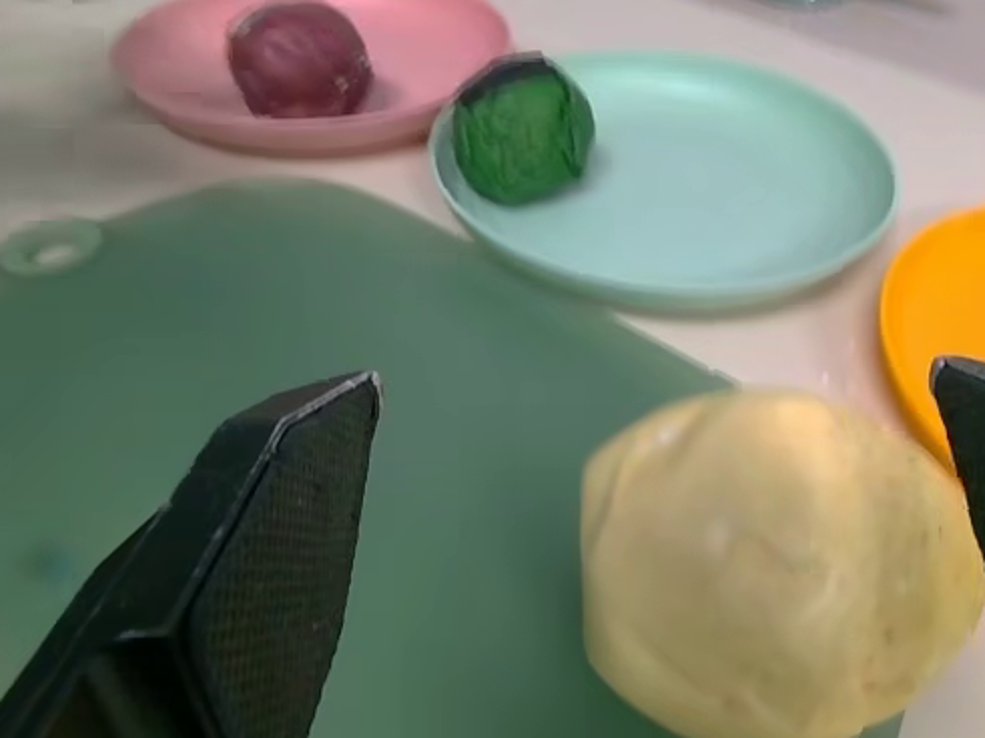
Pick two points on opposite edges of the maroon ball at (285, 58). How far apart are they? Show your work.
Real size ~ 6.1 cm
Opposite edges: (229, 58), (368, 58)
Apparent size = 368 - 229 = 139 px
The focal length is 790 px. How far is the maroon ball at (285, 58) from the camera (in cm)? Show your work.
Depth = focal length * real size / apparent size = 790 * 6.1 / 139 = 34.7 cm
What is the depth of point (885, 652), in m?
0.142
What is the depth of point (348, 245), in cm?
30.9
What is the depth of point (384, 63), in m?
0.427
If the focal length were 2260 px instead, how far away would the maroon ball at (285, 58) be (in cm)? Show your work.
Depth = focal length * real size / apparent size = 2260 * 6.1 / 139 = 99.2 cm
